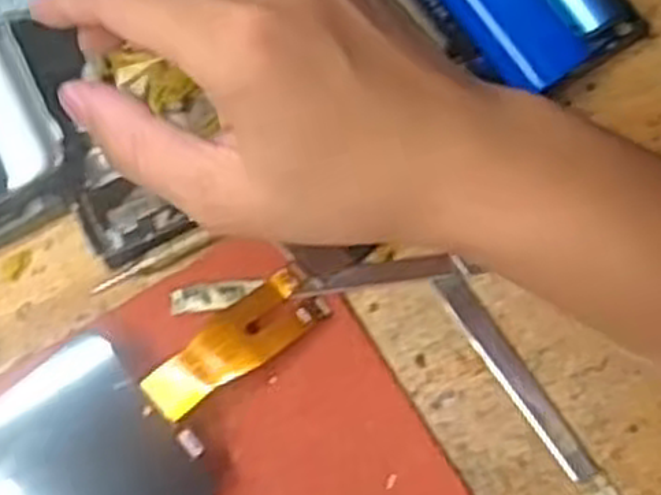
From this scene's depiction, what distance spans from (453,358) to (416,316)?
0.80 inches

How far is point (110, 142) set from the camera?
0.301 meters

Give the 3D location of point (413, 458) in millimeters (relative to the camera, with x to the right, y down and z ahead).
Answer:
(28, 73, 357)

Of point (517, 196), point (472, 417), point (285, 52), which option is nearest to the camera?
point (285, 52)

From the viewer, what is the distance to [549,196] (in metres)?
0.296

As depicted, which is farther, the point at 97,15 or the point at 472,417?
the point at 472,417

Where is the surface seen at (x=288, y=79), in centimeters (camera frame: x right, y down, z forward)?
(-1.2, -4.6, 27.0)

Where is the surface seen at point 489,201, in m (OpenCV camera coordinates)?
(0.047, -0.014, 0.299)

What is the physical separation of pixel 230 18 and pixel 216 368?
137 mm

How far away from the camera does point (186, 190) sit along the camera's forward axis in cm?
29.6

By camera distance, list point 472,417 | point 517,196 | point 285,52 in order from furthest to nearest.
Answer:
point 472,417 → point 517,196 → point 285,52

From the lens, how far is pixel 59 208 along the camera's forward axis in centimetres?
39.3

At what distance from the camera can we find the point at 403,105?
28.9 centimetres

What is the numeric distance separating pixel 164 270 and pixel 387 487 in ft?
0.379

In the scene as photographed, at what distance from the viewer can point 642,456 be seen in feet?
1.180

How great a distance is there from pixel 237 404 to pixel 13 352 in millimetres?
91

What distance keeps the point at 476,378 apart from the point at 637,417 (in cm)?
5.6

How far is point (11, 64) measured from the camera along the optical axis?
38.5 cm

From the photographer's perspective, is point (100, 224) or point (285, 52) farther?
point (100, 224)

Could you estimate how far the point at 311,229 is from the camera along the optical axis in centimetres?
29.8

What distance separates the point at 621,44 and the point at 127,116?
20.5 cm

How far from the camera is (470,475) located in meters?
0.359

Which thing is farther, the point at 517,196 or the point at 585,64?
the point at 585,64
